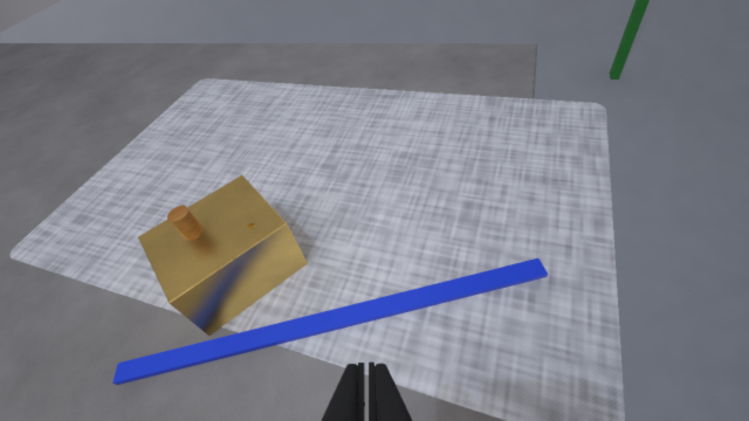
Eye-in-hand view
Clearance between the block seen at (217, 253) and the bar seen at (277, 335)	5 mm
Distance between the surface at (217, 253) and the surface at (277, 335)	56 mm
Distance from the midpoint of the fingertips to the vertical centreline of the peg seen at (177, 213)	152 mm
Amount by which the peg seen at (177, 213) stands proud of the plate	17 mm
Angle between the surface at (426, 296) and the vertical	89 degrees
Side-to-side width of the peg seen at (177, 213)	11 mm
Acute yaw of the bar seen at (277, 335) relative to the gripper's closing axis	10 degrees
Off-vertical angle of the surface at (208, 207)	90 degrees
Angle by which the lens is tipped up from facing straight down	41 degrees
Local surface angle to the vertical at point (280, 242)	0 degrees
